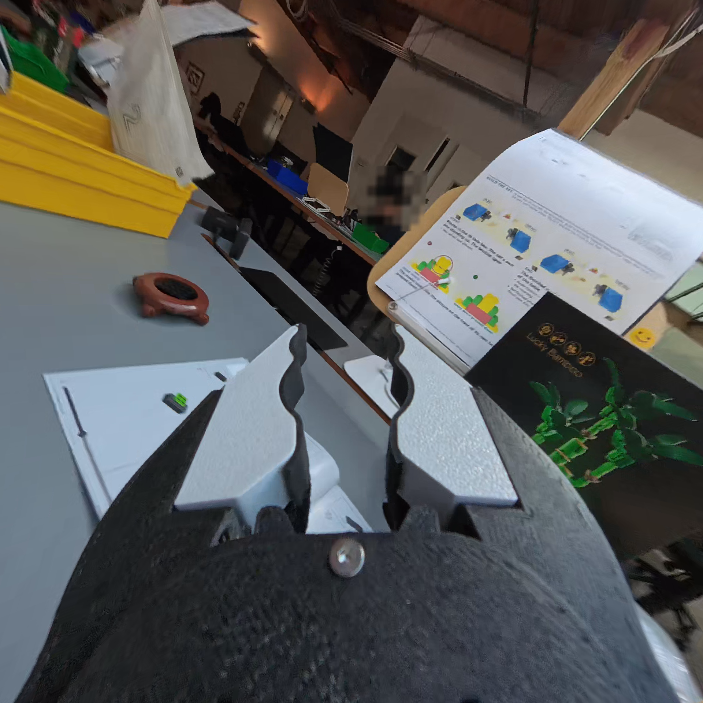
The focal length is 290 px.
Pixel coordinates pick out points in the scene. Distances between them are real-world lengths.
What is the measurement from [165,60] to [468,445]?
0.618 m

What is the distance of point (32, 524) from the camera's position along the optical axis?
0.158 metres

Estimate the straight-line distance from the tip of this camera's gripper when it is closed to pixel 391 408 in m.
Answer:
0.353

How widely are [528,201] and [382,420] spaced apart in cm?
37.6

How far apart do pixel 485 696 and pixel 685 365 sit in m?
4.592

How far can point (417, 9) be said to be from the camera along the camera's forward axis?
370.6 centimetres

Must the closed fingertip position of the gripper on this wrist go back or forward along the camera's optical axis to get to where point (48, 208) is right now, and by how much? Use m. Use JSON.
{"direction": "forward", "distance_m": 0.216}

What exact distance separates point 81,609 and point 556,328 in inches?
12.91

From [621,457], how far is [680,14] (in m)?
3.187

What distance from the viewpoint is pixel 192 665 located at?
0.039 metres

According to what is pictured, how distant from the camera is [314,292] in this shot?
6.780 feet

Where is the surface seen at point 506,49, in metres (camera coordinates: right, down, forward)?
(1.802, -3.507, 3.427)

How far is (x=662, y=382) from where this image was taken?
0.725ft

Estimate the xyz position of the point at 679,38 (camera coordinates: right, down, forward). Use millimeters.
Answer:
(2256, -2155, 2032)

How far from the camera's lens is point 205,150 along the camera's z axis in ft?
8.155

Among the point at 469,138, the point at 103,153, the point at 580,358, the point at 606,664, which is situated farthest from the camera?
the point at 469,138

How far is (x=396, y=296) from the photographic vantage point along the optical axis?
43.4 cm

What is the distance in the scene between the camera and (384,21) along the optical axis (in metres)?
4.578

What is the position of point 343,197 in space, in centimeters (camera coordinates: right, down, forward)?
(-5.6, -105.7, 202.0)

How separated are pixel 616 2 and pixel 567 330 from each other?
4.241m

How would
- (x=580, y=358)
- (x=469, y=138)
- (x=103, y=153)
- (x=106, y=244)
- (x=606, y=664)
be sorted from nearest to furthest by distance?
(x=606, y=664)
(x=580, y=358)
(x=103, y=153)
(x=106, y=244)
(x=469, y=138)

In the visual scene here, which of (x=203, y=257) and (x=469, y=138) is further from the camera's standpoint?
(x=469, y=138)

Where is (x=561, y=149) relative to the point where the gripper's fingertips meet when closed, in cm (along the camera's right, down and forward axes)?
(32.7, -29.9, 30.3)

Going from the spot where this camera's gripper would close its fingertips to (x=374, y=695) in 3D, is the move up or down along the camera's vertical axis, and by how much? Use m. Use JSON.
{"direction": "down", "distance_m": 0.056}

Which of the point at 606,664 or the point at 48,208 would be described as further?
the point at 48,208

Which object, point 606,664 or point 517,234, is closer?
point 606,664

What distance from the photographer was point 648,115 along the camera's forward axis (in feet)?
9.491
